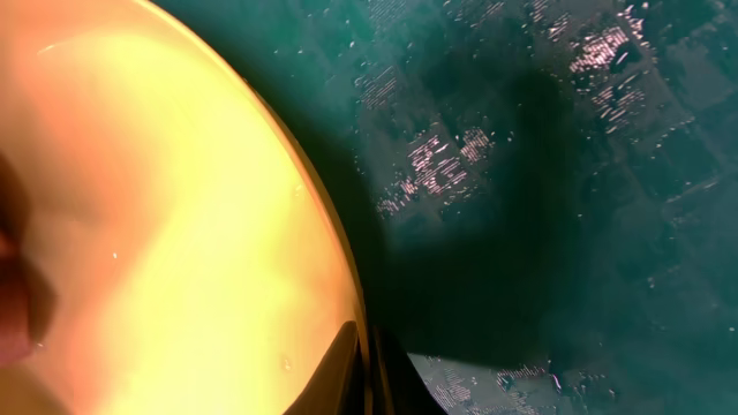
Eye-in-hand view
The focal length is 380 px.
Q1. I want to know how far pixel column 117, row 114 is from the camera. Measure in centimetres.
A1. 11.3

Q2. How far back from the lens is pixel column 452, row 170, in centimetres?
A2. 8.8

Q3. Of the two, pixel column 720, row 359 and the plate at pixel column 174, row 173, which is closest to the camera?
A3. pixel column 720, row 359

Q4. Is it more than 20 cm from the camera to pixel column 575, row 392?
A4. Nope

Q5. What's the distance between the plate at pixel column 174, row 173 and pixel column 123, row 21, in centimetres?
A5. 4.5

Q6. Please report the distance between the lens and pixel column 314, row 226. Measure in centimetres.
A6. 10.0

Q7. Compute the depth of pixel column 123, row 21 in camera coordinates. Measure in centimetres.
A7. 10.6

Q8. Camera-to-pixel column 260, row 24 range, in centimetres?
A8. 9.6

